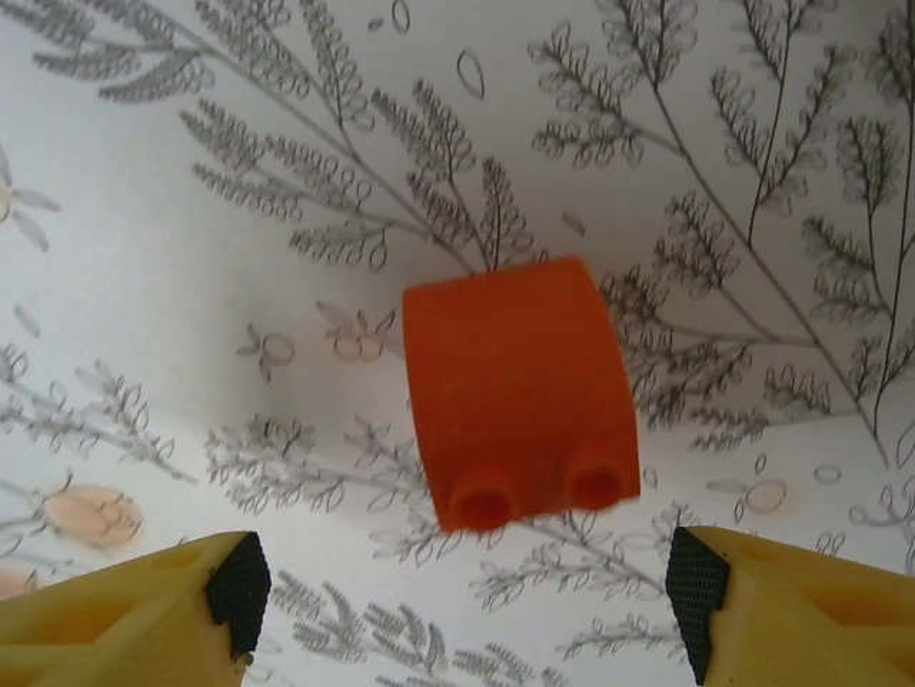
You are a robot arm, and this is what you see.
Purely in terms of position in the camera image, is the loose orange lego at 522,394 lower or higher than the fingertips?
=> Higher
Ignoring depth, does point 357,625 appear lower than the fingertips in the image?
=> Yes
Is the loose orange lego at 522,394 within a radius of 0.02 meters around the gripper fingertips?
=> No
